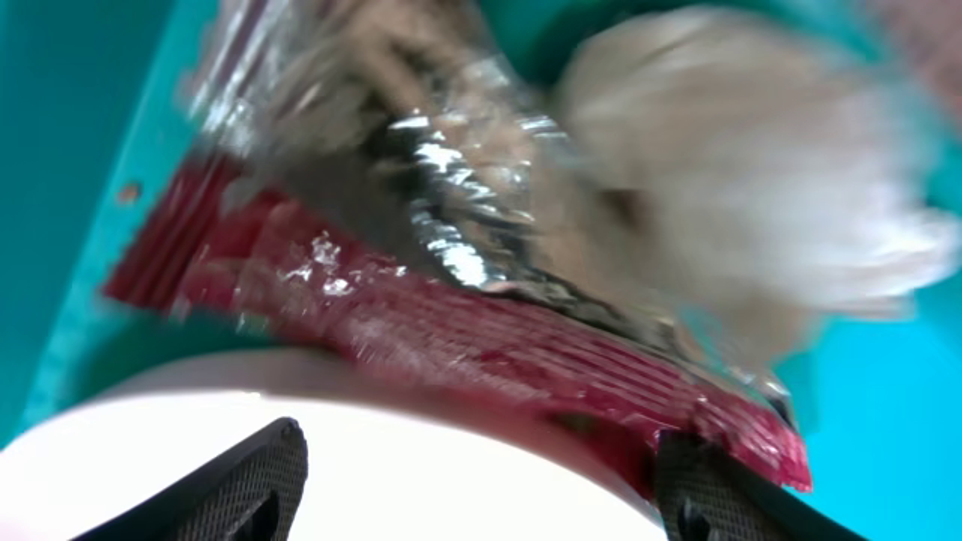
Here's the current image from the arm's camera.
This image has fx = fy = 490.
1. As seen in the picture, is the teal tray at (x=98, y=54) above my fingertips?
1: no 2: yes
2
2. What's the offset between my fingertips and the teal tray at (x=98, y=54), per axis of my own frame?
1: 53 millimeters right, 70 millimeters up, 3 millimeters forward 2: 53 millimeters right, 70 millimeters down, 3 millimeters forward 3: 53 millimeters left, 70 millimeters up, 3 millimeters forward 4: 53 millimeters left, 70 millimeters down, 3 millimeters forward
3
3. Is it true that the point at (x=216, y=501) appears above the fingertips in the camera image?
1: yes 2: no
2
